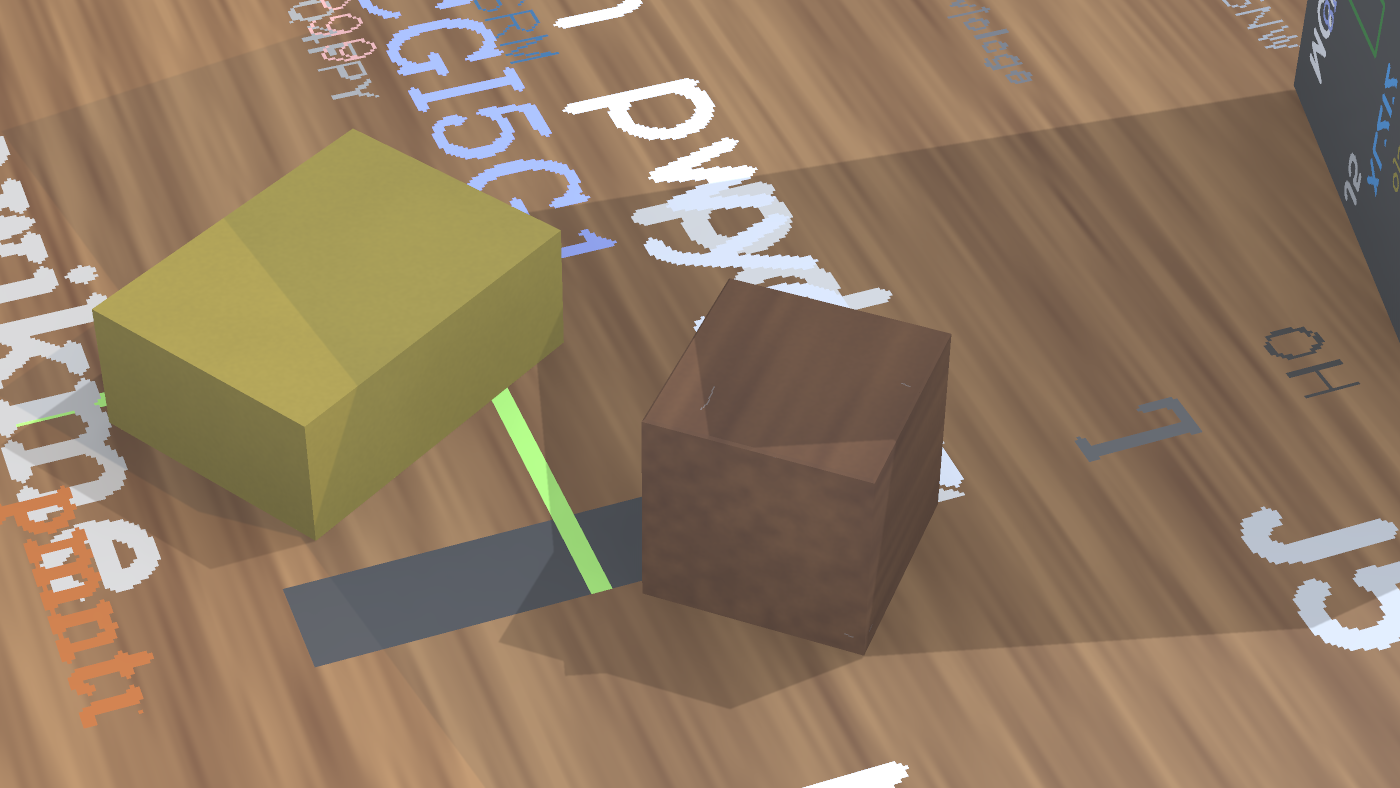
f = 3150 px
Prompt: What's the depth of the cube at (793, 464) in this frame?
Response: 38.6cm.

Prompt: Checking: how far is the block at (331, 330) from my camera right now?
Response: 41.9cm.

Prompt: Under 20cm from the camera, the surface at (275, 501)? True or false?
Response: False.

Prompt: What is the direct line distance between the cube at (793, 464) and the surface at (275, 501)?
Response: 7.6cm.

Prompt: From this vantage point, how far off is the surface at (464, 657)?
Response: 40.2cm.

